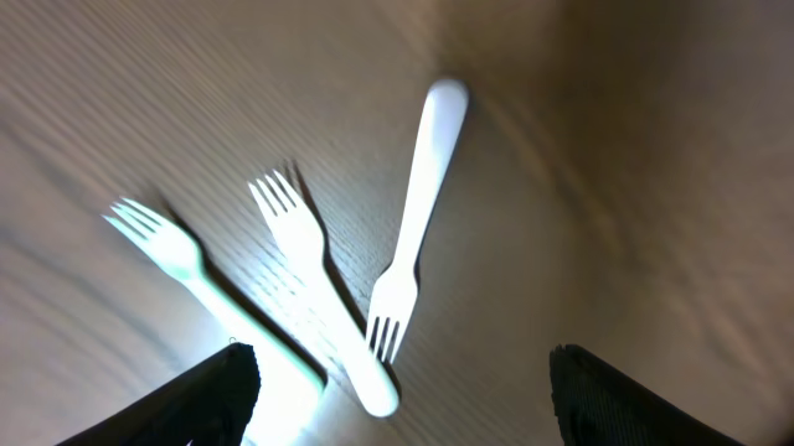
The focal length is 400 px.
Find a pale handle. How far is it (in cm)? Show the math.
Position in the image: (444, 103)
Edges: (405, 266), (452, 80)
Span in the image = √((452 − 405)² + (266 − 80)²) = 192 px
Actual span ≈ 10.4 cm
Depth = focal length × actual span / span in the image = 400 × 10.4 / 192 = 21.7 cm
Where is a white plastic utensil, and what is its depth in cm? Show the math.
Position in the image: (395, 291)
Edges: (380, 347), (453, 81)
Span in the image = √((453 − 380)² + (347 − 81)²) = 276 px
Actual span ≈ 15.9 cm
Depth = focal length × actual span / span in the image = 400 × 15.9 / 276 = 23.0 cm
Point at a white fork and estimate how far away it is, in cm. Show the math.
Position in the image: (293, 224)
Edges: (268, 176), (388, 414)
Span in the image = √((388 − 268)² + (414 − 176)²) = 267 px
Actual span ≈ 16.2 cm
Depth = focal length × actual span / span in the image = 400 × 16.2 / 267 = 24.3 cm
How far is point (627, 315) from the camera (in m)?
0.24
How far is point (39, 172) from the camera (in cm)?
23.0
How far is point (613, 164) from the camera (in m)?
0.22
